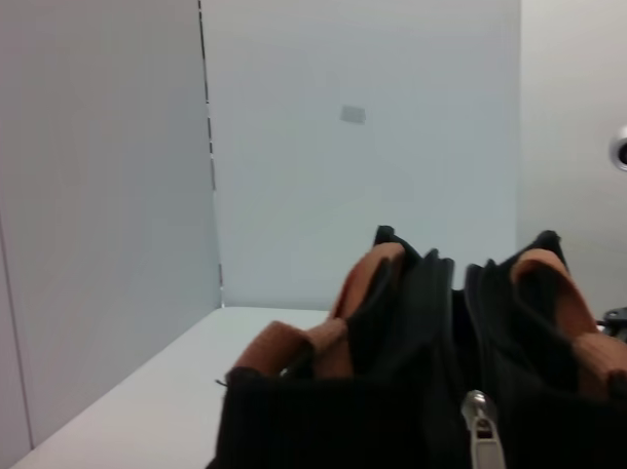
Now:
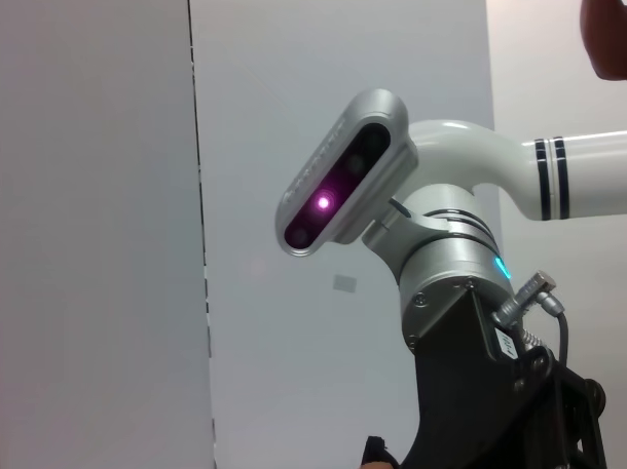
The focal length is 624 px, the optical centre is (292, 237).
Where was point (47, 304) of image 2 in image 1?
[45, 115]
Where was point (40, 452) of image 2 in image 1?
[50, 261]
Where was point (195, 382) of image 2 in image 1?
[201, 212]
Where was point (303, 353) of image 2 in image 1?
[309, 186]
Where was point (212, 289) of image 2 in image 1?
[216, 121]
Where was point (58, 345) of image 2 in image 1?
[59, 159]
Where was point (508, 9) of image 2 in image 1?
out of view
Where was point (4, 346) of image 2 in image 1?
[4, 153]
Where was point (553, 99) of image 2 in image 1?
out of view
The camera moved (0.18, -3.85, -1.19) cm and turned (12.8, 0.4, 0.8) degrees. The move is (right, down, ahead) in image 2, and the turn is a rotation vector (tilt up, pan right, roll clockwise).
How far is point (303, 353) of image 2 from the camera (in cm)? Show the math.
Same point in image 1: (309, 186)
Lens distortion: small
Corrected for the turn = (309, 186) rotated by (-12.8, -0.4, -0.8) degrees = (305, 326)
Shift in y = 326 - 353 = -27 px
Pixels from centre = 326 - 237 = 89 px
Depth = (focal length * move down - pixels from centre * move ahead) / shift = (624 * (-3.85) - 89 * (-1.19)) / (-27) = (-2402.4 - (-105.91)) / (-27) = -2296.49 / (-27) = 85.1 cm
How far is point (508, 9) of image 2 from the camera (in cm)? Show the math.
Same point in image 1: out of view, so can't triangulate
Depth: about 175.7 cm
